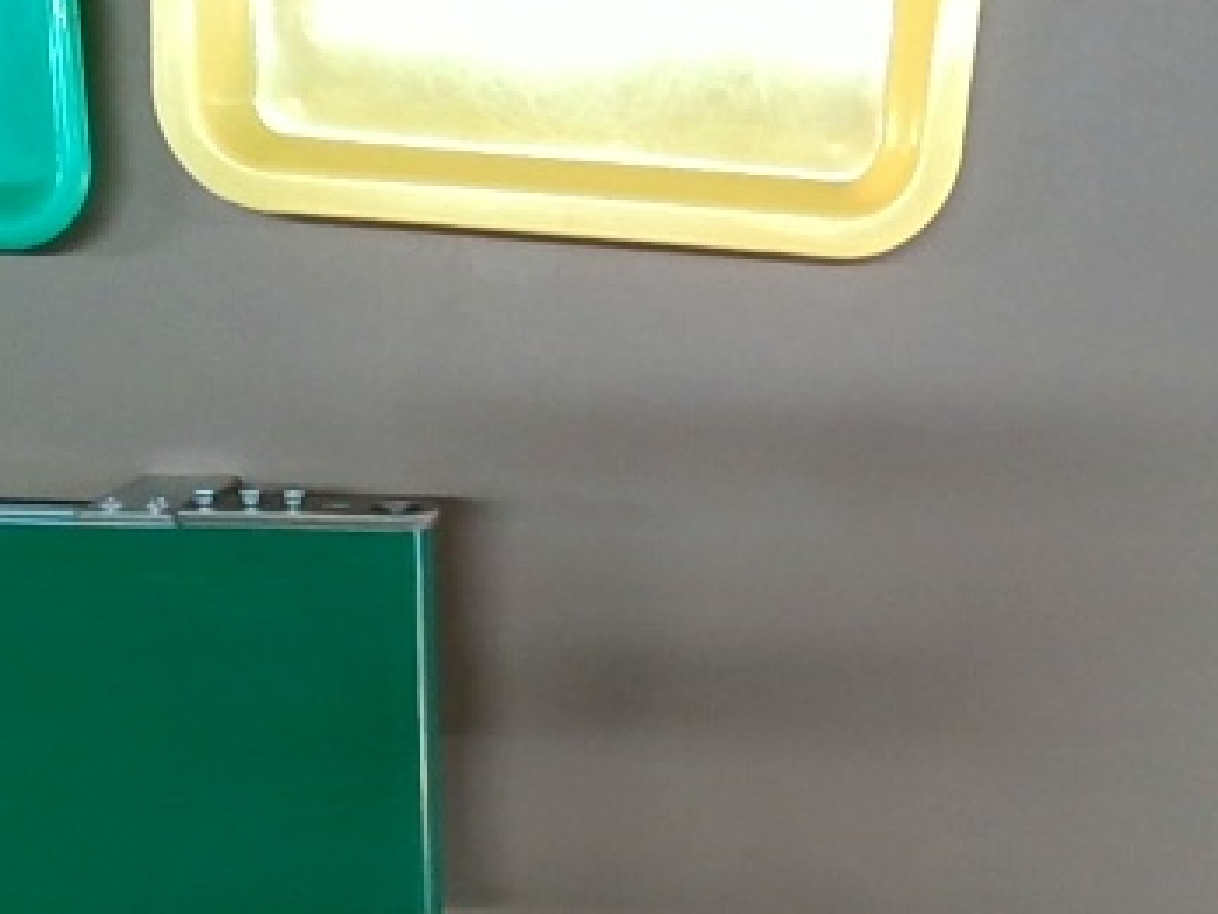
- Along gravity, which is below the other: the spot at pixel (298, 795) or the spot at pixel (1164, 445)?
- the spot at pixel (1164, 445)
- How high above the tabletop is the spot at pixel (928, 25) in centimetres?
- about 1.7 cm
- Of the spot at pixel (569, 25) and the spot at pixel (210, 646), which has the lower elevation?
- the spot at pixel (569, 25)
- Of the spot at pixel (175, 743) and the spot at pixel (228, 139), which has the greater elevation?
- the spot at pixel (175, 743)
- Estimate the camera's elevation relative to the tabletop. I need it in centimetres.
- about 49.0 cm
